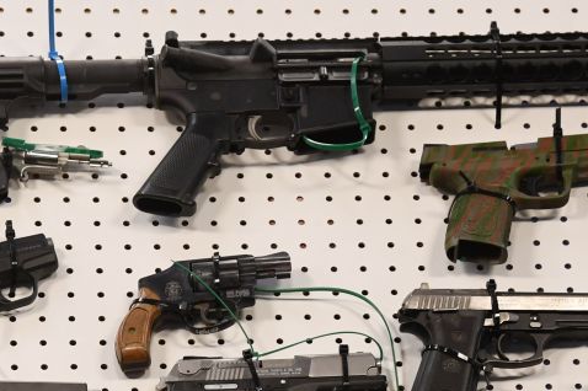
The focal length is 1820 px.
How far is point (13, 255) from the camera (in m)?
5.184
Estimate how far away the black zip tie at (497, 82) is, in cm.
546.9
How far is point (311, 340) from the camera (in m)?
5.203
